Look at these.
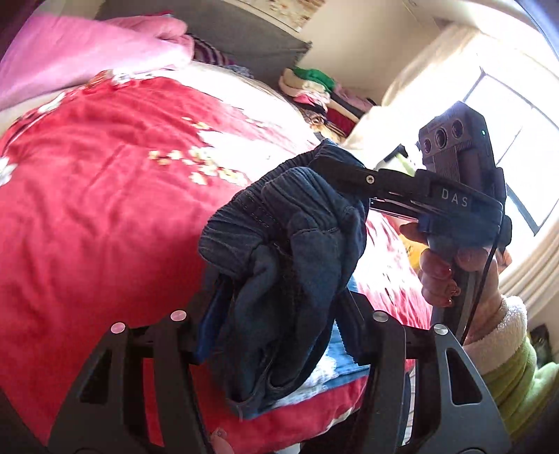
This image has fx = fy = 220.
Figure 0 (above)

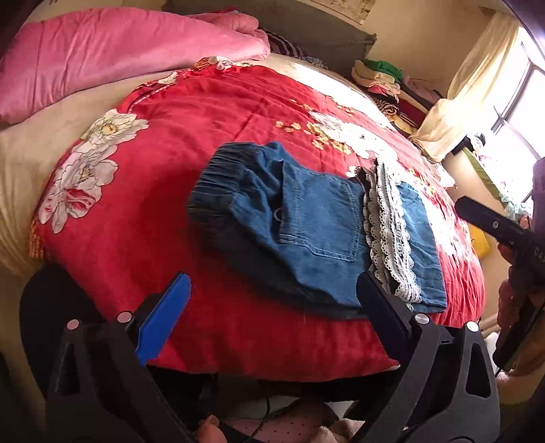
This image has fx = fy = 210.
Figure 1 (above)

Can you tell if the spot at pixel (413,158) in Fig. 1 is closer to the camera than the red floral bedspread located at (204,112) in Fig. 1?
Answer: no
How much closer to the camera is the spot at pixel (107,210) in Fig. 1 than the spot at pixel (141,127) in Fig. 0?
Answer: 11.0cm
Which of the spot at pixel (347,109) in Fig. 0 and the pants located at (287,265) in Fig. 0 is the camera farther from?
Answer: the spot at pixel (347,109) in Fig. 0
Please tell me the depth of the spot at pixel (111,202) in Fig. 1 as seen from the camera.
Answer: 14.9cm
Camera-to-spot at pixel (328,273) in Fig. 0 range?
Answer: 8.8cm
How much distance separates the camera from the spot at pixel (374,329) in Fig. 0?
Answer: 6.7cm
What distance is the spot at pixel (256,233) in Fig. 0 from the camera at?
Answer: 10.3cm
